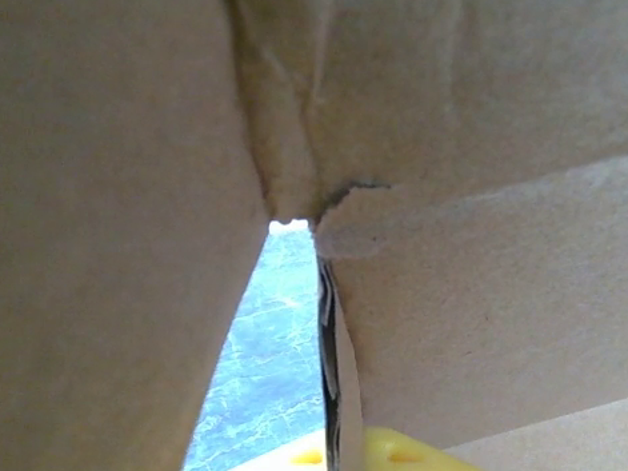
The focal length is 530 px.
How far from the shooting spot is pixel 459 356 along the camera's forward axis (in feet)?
0.285

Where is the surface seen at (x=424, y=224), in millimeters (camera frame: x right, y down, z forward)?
(14, -1, 67)

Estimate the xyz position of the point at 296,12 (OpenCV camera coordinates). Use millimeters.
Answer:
(-2, -21, 52)

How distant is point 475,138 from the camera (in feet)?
0.199

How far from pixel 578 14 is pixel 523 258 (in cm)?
3.3

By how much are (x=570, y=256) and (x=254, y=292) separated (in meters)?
0.320

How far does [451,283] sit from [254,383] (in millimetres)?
248

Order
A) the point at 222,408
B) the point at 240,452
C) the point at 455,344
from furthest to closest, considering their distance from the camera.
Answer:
1. the point at 222,408
2. the point at 240,452
3. the point at 455,344

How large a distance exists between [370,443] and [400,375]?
0.012m

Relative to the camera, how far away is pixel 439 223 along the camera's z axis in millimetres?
67

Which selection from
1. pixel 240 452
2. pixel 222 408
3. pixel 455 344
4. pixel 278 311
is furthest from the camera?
pixel 278 311

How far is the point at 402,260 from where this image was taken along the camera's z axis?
0.070m

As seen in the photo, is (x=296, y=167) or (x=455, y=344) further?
(x=455, y=344)

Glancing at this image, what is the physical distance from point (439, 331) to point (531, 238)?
0.021 metres

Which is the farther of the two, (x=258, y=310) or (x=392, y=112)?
(x=258, y=310)

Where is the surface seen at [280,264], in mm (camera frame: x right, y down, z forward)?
(-25, 23, 407)

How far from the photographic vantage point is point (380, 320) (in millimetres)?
76

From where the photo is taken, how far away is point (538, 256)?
0.074 m

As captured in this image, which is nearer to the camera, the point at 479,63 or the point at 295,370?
the point at 479,63

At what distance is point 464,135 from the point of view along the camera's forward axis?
0.198ft

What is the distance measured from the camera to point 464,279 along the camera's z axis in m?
0.074

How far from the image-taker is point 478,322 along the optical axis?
0.267ft
